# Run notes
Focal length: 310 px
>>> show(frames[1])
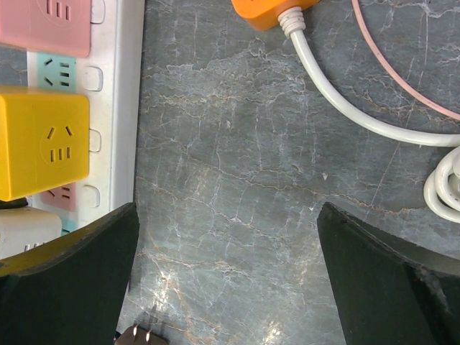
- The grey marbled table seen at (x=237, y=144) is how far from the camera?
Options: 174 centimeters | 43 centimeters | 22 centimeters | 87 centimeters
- 22 centimeters
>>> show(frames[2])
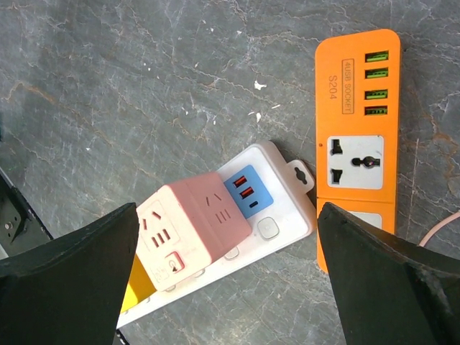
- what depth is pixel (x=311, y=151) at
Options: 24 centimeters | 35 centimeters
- 24 centimeters
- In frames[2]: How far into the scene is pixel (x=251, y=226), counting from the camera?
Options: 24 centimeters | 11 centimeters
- 24 centimeters
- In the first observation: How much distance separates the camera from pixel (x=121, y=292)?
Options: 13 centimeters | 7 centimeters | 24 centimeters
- 13 centimeters
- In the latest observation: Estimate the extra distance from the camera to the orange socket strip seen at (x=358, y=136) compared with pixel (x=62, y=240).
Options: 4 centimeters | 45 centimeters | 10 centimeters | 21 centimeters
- 10 centimeters
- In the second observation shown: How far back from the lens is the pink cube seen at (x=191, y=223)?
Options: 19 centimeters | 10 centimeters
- 19 centimeters
